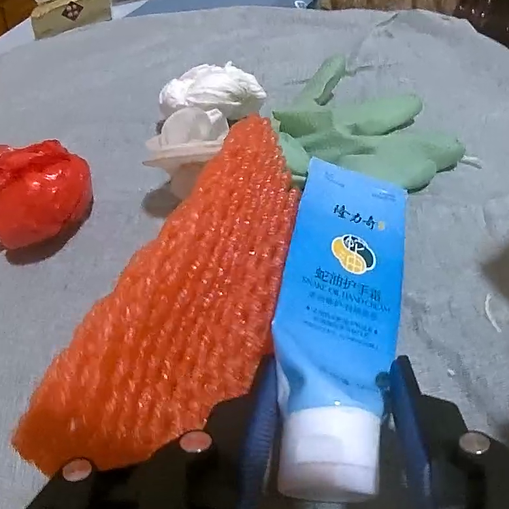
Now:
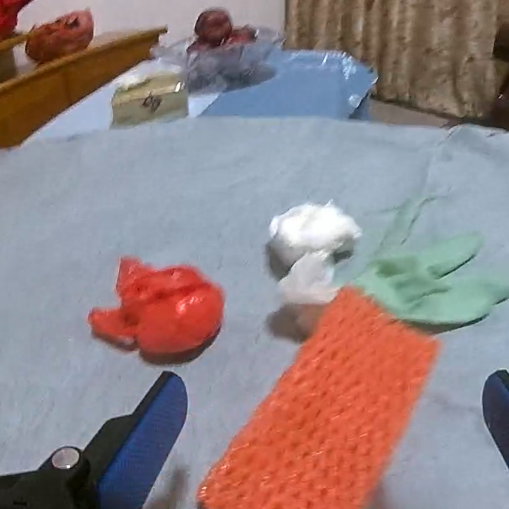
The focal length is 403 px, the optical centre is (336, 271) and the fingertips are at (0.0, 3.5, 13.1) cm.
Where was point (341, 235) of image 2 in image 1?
[237, 93]
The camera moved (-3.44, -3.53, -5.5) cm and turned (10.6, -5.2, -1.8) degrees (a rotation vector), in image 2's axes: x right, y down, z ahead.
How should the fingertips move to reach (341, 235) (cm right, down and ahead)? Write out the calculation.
Same point in image 1: (237, 93)
Lens distortion: too large to triangulate
Depth ≈ 27.3 cm
Right of the camera = (x - centre x) × depth / focal length = (341 - 336) × 27.3 / 403 = 0.3 cm
Down from the camera = (y - centre y) × depth / focal length = (235 - 271) × 27.3 / 403 = -2.4 cm
Offset = (right, down, depth) - fingertips = (0.3, -2.4, 27.3) - (0.0, 3.5, 13.1) = (0.3, -5.9, 14.2) cm
Between the fingers? no
